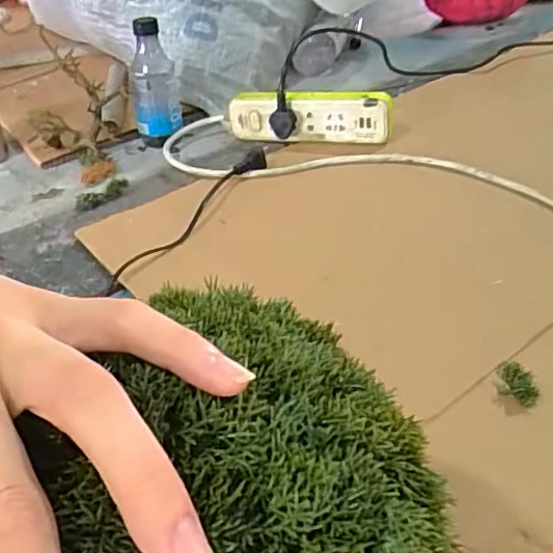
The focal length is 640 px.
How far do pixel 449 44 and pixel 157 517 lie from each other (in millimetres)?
1124

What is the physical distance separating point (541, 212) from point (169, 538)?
580 millimetres

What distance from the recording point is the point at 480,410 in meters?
0.460

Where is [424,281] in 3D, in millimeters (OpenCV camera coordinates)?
(133, 4, 585)

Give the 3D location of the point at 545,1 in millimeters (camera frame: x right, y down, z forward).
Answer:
(521, -534, 1243)

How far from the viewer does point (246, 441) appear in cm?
17.9

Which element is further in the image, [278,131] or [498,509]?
[278,131]

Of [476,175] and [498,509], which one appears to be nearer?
[498,509]

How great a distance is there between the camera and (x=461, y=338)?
0.517 metres

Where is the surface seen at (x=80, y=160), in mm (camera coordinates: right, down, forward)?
(-254, -150, 807)

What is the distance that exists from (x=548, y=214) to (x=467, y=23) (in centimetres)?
64.5

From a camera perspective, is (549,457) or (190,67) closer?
(549,457)

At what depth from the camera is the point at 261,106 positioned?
0.795 m

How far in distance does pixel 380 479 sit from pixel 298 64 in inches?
37.00

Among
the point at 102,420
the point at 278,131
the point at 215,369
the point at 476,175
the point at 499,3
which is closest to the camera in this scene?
the point at 102,420

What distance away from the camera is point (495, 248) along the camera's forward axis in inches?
23.73

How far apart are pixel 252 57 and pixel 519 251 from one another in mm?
466

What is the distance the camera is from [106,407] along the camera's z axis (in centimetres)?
15.7

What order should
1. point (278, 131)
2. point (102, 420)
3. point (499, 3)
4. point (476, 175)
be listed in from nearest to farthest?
1. point (102, 420)
2. point (476, 175)
3. point (278, 131)
4. point (499, 3)

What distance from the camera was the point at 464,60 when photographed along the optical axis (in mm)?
986

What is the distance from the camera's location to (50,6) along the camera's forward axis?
1047 mm

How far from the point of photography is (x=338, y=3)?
32.45 inches

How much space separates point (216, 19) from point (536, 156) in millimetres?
446
